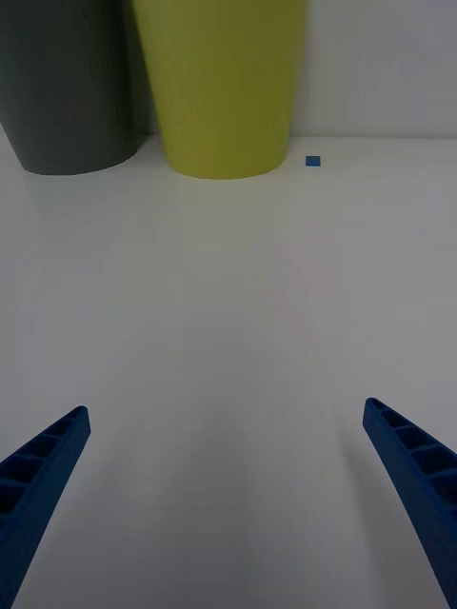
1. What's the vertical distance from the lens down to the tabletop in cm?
16.8 cm
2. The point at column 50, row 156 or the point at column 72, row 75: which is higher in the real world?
the point at column 72, row 75
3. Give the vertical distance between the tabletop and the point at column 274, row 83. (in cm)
9.8 cm
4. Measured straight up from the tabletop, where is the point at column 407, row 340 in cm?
0.0 cm
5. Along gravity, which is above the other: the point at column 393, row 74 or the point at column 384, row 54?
the point at column 384, row 54
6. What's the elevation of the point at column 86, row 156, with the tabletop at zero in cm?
2.0 cm
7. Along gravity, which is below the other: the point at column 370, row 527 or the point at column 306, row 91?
the point at column 370, row 527
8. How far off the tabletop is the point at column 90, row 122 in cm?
5.8 cm
